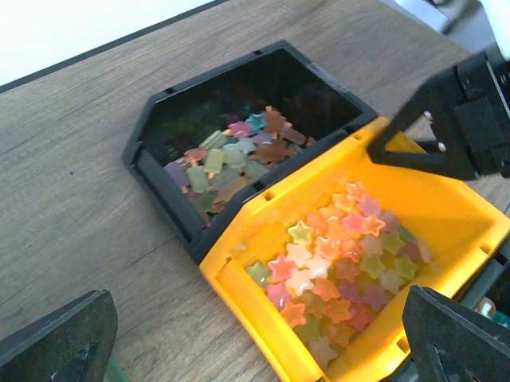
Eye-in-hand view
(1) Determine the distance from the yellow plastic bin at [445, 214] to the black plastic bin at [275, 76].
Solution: 19.5 centimeters
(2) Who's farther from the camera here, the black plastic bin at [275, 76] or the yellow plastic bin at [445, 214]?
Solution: the black plastic bin
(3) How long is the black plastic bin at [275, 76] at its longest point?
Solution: 18.2 centimeters
